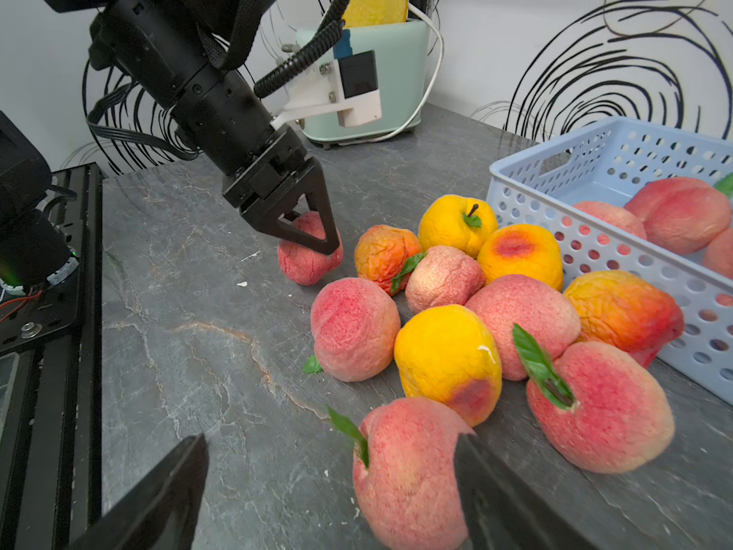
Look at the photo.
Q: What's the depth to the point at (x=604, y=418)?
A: Roughly 18.3cm.
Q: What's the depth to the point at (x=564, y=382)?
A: Roughly 19.8cm.
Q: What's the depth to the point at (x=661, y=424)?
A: Roughly 17.9cm.
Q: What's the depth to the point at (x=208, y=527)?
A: Roughly 17.6cm.
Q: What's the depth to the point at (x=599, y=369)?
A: Roughly 19.1cm.
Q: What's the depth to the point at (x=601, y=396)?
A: Roughly 18.6cm.
